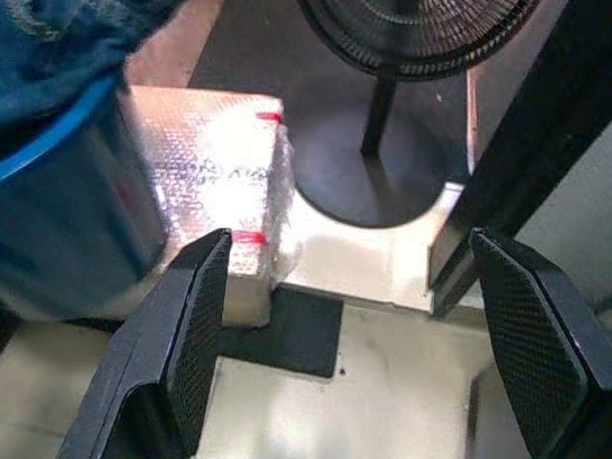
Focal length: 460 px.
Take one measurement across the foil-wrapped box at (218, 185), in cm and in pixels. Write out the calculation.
Actual size ≈ 37.4 cm
Opposite edges: (201, 91), (244, 325)
Apparent size = √((244 − 201)² + (325 − 91)²) = 238 px
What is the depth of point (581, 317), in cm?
7.6
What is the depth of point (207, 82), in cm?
100.3
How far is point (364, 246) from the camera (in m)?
0.795
